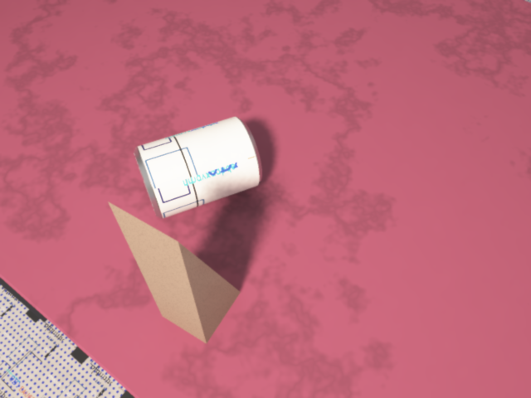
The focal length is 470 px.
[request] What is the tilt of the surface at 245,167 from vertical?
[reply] 30°
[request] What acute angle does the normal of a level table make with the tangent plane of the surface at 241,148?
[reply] 59°
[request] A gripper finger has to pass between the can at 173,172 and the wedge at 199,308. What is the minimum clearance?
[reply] 5.4 centimetres
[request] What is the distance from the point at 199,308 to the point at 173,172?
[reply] 13.9 centimetres
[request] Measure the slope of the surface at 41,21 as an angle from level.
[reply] 0°
